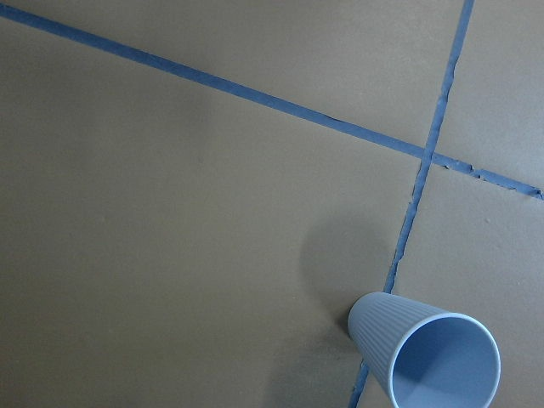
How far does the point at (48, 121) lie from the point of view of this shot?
31.2 centimetres

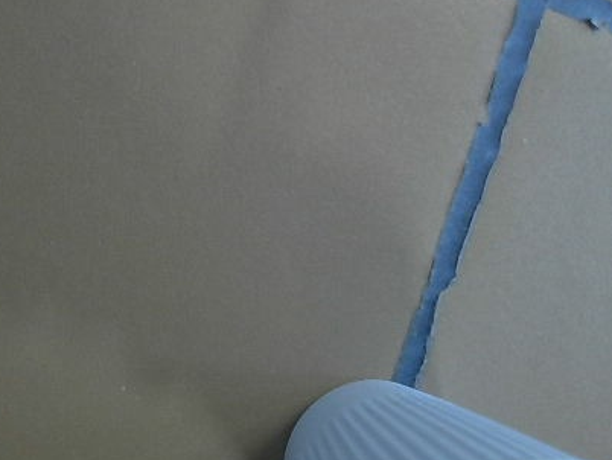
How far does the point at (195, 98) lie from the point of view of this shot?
21.3 centimetres

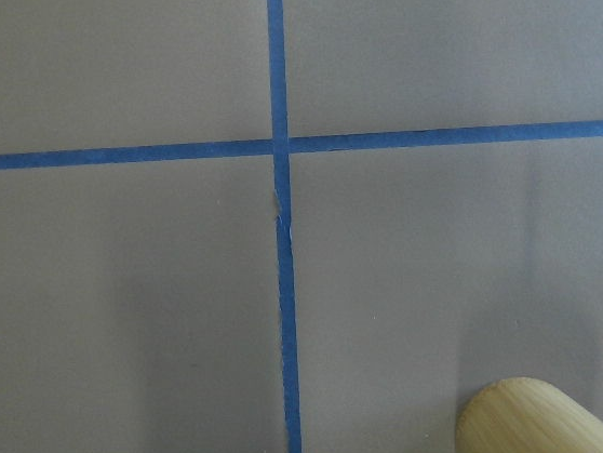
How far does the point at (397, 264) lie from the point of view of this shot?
32.0 centimetres

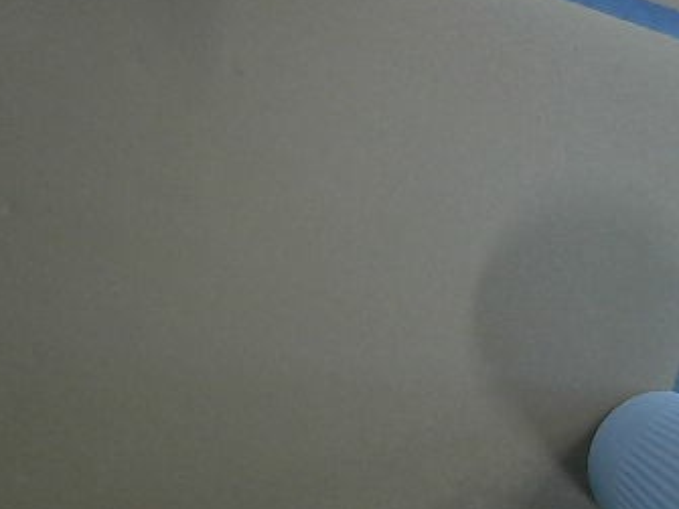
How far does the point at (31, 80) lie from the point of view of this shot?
31.8 centimetres

